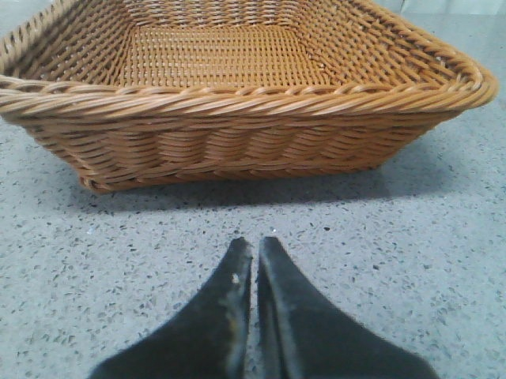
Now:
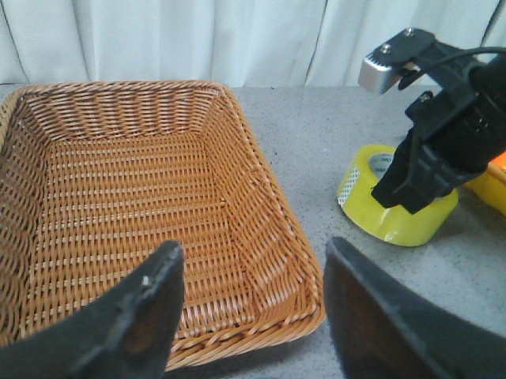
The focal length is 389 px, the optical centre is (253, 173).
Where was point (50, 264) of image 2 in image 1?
hidden
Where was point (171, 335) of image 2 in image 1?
on the gripper
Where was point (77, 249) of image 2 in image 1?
hidden
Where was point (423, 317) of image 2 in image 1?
on the gripper
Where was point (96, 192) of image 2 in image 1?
[181, 57]
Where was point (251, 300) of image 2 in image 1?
hidden
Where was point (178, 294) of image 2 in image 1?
on the gripper
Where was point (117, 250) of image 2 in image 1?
hidden
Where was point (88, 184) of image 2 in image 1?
[172, 52]
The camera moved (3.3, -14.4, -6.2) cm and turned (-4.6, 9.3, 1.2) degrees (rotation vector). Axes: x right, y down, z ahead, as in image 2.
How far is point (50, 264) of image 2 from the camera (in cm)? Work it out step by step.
In image 1: hidden, so can't triangulate
Depth ≈ 31.4 cm
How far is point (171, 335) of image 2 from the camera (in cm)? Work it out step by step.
In image 1: it moves with the camera, so can't triangulate
Depth ≈ 9.8 cm
